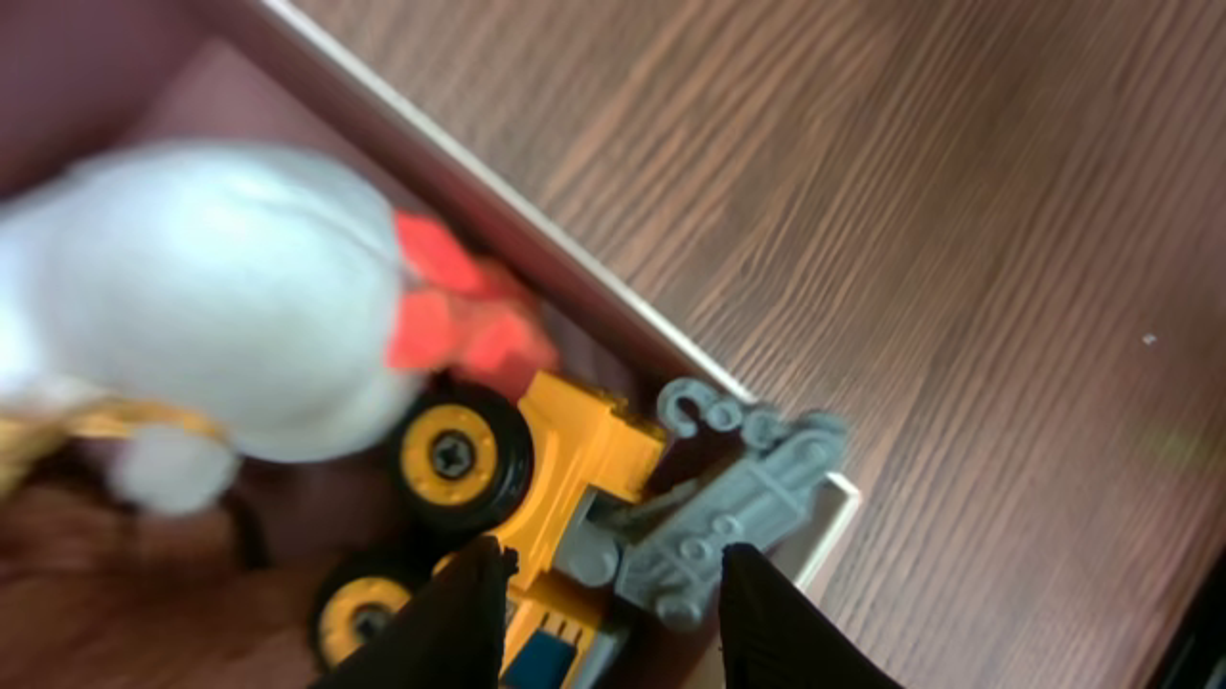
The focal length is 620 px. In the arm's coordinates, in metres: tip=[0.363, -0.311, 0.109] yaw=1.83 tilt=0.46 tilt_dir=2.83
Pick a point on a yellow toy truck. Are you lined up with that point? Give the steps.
Yellow toy truck: pixel (525, 475)
Where the gripper would land: (555, 478)
Error right in the image: about -0.007 m
Error up in the image: about 0.002 m
Image right, in the arm's axes = (cos(yaw), sin(yaw)) = (cos(1.83), sin(1.83)) = (-0.256, 0.967)
Image up, in the arm's axes = (-sin(yaw), cos(yaw)) = (-0.967, -0.256)
Move = error right * image right + error up * image up = -0.007 * (-0.256, 0.967) + 0.002 * (-0.967, -0.256) = (0.000, -0.007) m
Goal = tip + move = (0.363, -0.311) + (0.000, -0.007) = (0.363, -0.318) m
Length of the move = sqrt(0.000^2 + (-0.007)^2) = 0.007 m
Lined up (within 0.02 m)? 0.007 < 0.02, so yes
